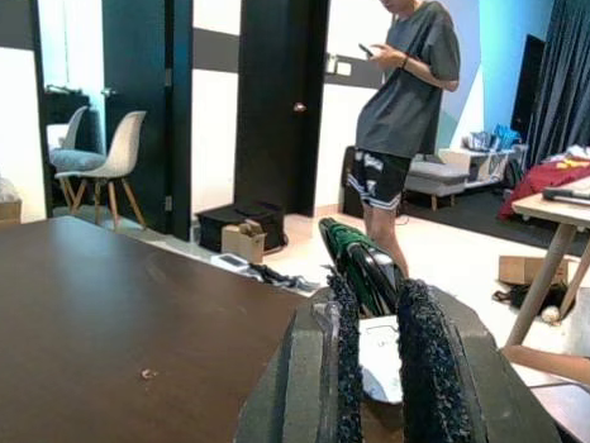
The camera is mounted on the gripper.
Between the spot at (99, 374) and the spot at (36, 330), the one that lies farther from the camera is the spot at (36, 330).
The z-distance from the camera to the spot at (286, 433) is 0.067 m.
The estimated depth of the spot at (304, 374) from the camera is 0.076 m.
From the spot at (286, 433) to the spot at (304, 374) it is 0.011 m.
